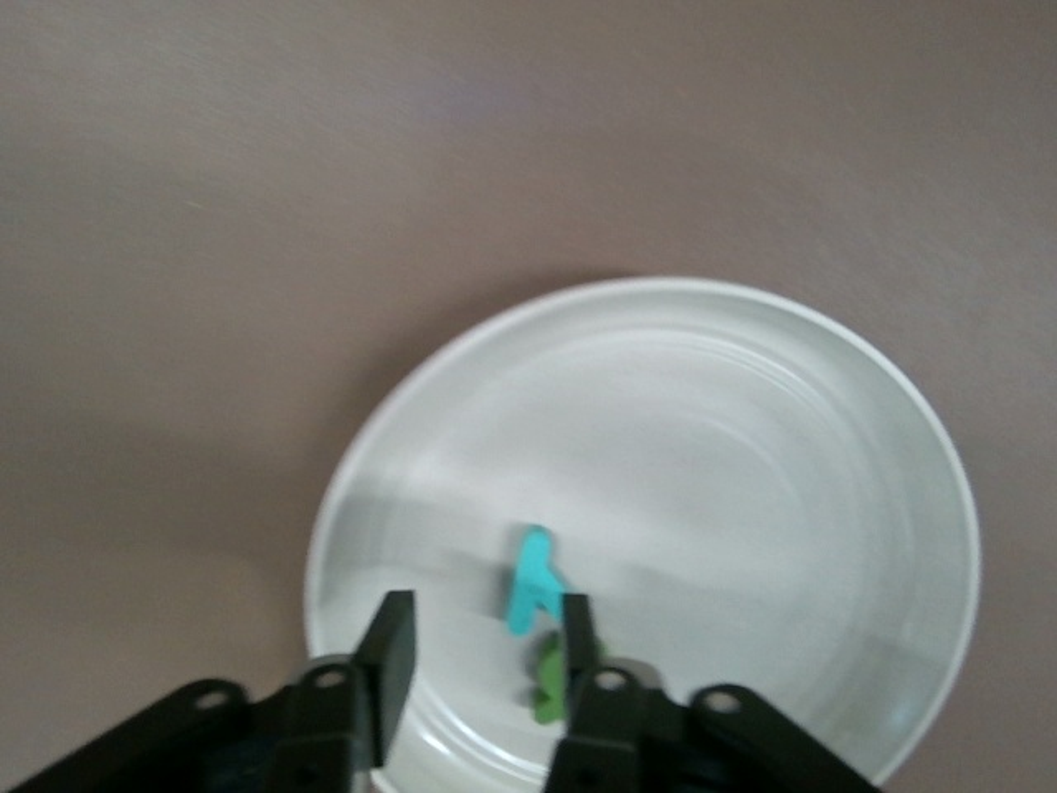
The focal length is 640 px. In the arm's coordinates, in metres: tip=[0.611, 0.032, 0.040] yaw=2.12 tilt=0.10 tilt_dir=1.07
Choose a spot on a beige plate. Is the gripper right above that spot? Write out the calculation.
Beige plate: pixel (791, 461)
Going straight down, the gripper lands at: (490, 563)
Error right in the image: about 0.093 m
Error up in the image: about 0.032 m
Image right, in the arm's axes = (cos(yaw), sin(yaw)) = (cos(2.12), sin(2.12)) = (-0.522, 0.853)
Image up, in the arm's axes = (-sin(yaw), cos(yaw)) = (-0.853, -0.522)
Move = error right * image right + error up * image up = 0.093 * (-0.522, 0.853) + 0.032 * (-0.853, -0.522) = (-0.076, 0.063) m
Goal = tip + move = (0.611, 0.032) + (-0.076, 0.063) = (0.535, 0.095) m
Distance to move = sqrt((-0.076)^2 + 0.063^2) = 0.099 m
Lined up (within 0.02 m)? 0.099 >= 0.02, so no
